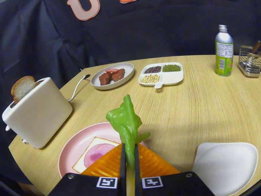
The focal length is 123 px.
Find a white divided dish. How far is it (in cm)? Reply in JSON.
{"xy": [174, 77], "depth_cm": 38.8}
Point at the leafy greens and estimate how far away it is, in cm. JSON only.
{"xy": [126, 124], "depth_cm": 15.5}
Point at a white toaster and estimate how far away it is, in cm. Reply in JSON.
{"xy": [39, 114], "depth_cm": 28.3}
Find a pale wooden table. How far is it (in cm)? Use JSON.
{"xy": [205, 112], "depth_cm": 24.9}
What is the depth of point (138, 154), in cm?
11.5
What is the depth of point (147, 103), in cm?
34.4
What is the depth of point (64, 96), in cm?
55.2
